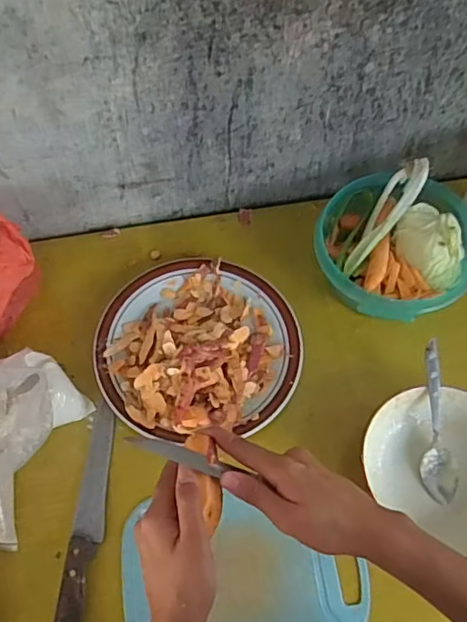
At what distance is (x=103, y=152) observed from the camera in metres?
0.665

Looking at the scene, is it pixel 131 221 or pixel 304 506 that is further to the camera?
pixel 131 221

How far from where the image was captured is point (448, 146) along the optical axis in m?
0.799

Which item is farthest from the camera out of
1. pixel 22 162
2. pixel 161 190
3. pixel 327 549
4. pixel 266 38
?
pixel 161 190

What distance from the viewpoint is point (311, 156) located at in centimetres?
75.4

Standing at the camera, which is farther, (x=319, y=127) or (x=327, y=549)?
(x=319, y=127)

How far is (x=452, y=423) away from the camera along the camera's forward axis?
614mm

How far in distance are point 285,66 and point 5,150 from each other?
12.87 inches

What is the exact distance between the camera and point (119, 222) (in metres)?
0.776

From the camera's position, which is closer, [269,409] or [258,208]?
[269,409]

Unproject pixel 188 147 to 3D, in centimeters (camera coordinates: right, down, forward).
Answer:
(-5.6, -19.9, 68.8)

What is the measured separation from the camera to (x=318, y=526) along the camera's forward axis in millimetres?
364

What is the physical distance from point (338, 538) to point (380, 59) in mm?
520

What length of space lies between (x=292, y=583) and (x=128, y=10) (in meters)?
0.579

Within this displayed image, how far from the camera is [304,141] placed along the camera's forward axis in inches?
28.65

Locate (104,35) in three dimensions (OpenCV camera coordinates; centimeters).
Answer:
(-12.4, -26.1, 53.5)

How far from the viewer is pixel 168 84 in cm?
60.1

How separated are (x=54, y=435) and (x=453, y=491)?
0.449m

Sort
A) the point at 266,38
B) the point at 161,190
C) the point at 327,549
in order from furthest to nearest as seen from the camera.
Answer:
the point at 161,190 → the point at 266,38 → the point at 327,549

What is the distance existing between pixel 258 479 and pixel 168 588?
9.5 centimetres

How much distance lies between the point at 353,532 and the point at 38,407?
1.006ft

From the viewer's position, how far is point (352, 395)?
2.171 feet

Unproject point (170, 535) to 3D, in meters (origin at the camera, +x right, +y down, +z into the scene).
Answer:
(-0.042, 0.150, 0.353)
